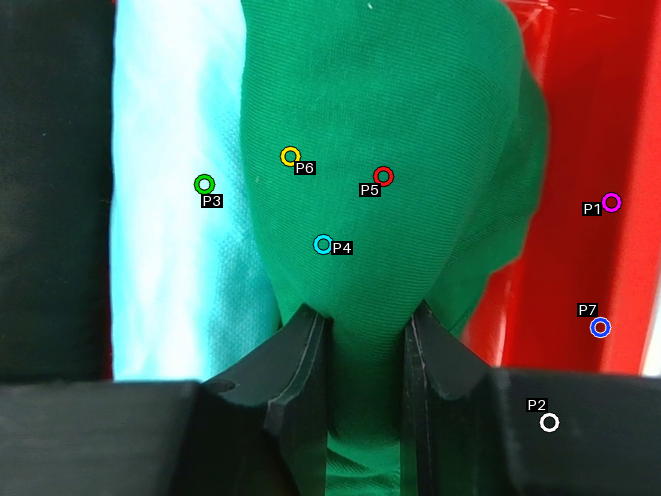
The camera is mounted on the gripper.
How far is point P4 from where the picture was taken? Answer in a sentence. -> From where the picture was taken, point P4 is about 10.8 cm away.
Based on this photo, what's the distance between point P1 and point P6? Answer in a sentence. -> Measured in 3D, the distance from point P1 to point P6 is 9.7 cm.
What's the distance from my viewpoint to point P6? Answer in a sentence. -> The distance between the camera and point P6 comes out to 11.0 cm.
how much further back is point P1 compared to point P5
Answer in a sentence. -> The difference in camera distance, point P1 minus point P5, is 2.5 cm.
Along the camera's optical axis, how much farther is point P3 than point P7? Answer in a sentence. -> From the viewpoint, point P3 is farther than point P7 by approximately 2.7 cm.
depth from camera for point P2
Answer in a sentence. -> The z-distance from the camera to point P2 is 3.1 cm.
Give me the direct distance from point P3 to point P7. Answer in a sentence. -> The real-world distance between point P3 and point P7 is approximately 13.5 cm.
